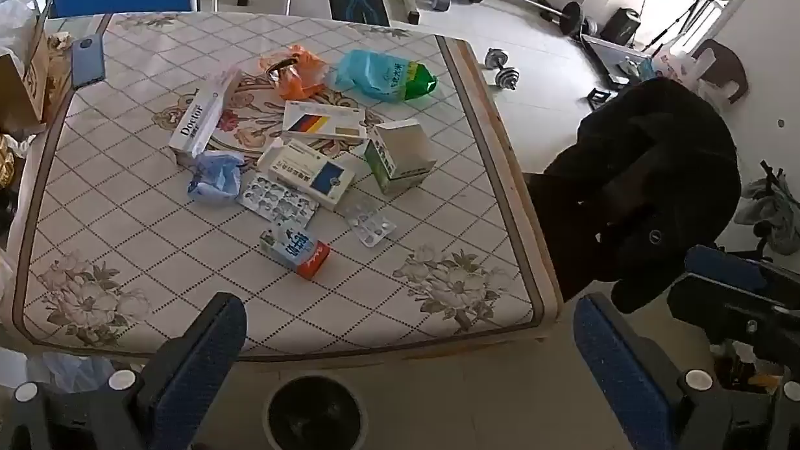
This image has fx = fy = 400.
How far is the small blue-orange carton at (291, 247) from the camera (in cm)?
53.8
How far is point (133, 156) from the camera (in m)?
0.53
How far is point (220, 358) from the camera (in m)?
0.09
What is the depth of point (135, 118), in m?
0.56
